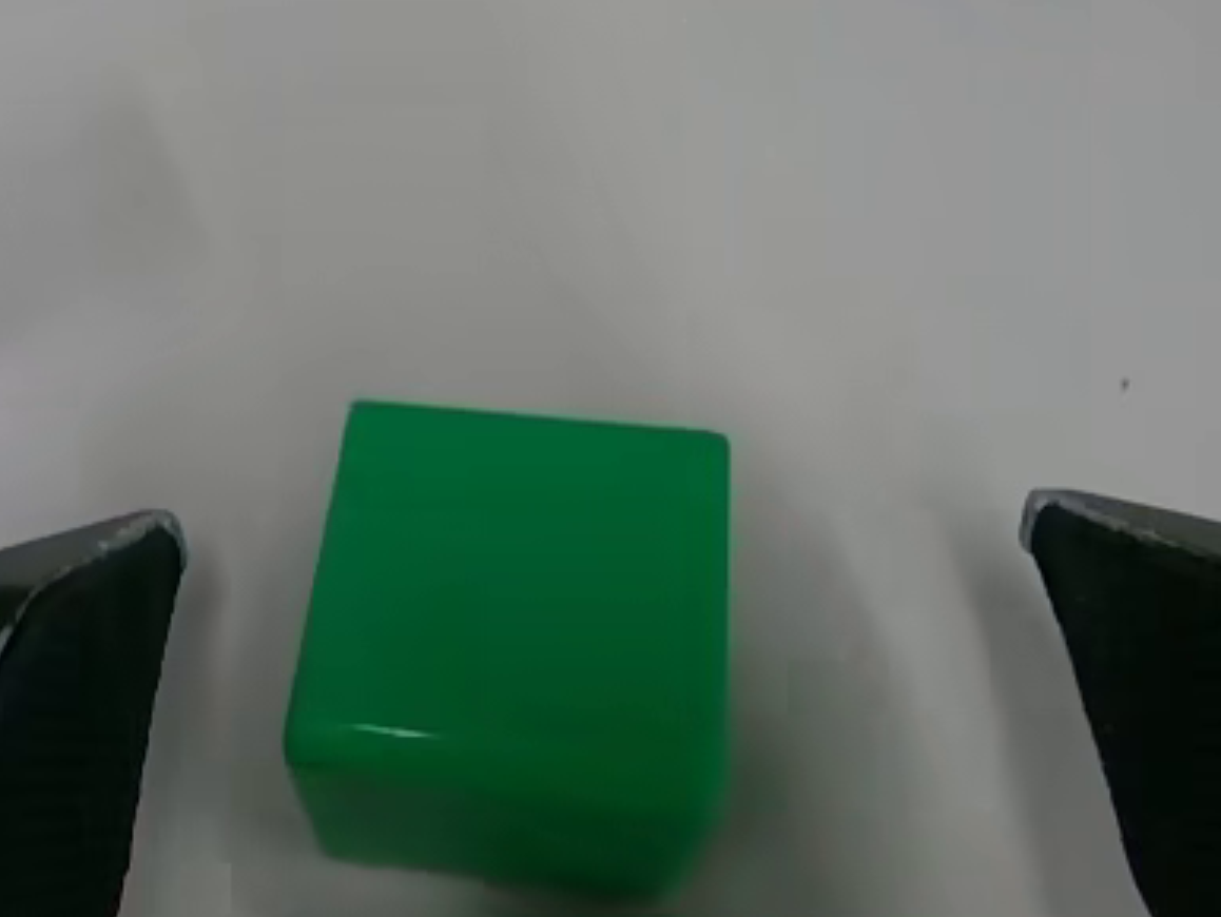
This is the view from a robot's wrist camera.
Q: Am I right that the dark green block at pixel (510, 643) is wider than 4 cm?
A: No.
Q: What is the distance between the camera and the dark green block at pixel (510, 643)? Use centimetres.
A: 8 cm.
